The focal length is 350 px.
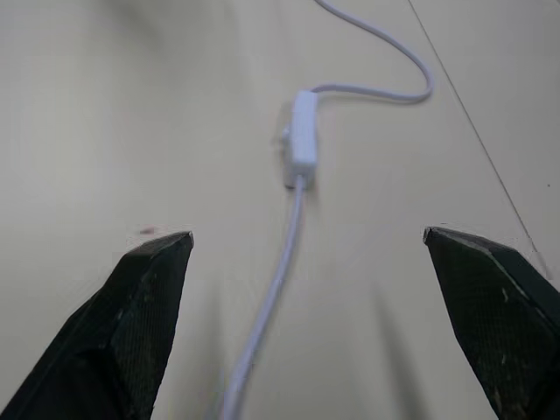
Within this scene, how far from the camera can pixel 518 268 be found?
0.069 meters

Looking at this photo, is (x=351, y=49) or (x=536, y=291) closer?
(x=536, y=291)

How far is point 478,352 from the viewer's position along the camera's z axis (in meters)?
0.076

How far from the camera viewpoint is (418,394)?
15.5cm

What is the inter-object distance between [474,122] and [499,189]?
2.52 inches

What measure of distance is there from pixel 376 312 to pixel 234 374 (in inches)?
2.94

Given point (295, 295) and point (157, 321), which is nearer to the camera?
point (157, 321)

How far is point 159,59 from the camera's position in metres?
0.228

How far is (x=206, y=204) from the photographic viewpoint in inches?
7.07

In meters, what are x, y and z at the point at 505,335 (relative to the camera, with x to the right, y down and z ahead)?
(0.045, 0.025, 0.067)

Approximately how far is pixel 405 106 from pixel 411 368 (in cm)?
18.8

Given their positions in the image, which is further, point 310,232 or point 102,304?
point 310,232

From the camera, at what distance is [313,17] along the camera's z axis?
29.7cm

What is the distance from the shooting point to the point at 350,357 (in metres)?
0.156

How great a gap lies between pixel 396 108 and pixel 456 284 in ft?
0.666

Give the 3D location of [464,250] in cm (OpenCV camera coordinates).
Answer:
(4.5, 1.0, 8.2)

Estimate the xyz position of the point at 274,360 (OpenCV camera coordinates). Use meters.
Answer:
(-0.001, 0.064, 0.147)

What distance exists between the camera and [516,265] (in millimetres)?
70

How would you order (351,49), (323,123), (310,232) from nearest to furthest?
(310,232), (323,123), (351,49)

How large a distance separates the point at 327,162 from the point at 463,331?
143mm

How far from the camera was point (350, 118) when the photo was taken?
0.237m

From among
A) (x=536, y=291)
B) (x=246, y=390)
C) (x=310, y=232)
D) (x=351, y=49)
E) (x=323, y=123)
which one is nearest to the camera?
(x=536, y=291)

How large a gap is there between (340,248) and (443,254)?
3.61 inches
